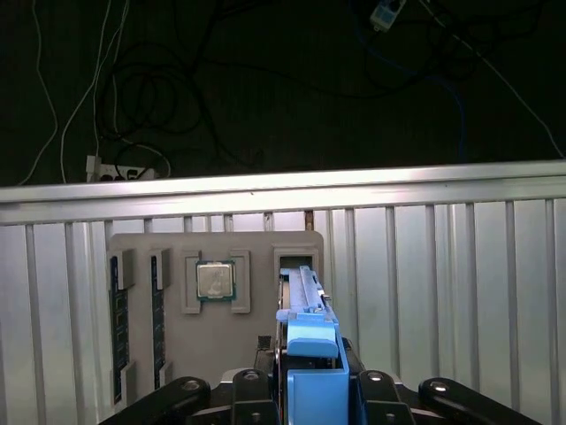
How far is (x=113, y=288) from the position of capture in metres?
0.315

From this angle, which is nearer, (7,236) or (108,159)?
(7,236)

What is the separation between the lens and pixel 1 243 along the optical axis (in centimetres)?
34.4

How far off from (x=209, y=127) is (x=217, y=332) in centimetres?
95.2

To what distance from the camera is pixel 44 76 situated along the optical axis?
1.184m

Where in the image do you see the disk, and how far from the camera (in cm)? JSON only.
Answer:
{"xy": [309, 332], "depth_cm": 13.3}

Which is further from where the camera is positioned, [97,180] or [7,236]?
[97,180]

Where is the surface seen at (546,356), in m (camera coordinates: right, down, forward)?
(0.266, 0.140, 0.348)

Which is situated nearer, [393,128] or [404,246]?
[404,246]

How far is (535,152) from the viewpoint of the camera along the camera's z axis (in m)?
1.189

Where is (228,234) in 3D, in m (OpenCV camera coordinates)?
(-0.053, 0.016, 0.339)

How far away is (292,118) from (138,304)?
37.54 inches

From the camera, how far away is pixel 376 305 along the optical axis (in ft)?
1.140

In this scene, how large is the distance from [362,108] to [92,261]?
1.038 meters

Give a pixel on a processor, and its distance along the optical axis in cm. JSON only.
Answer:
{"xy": [214, 282], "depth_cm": 32.6}

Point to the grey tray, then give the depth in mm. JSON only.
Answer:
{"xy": [222, 355], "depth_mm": 341}

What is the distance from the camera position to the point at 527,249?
1.136 feet

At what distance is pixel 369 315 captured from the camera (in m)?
0.348

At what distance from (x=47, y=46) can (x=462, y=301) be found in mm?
1454

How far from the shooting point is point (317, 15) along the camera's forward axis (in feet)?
3.827
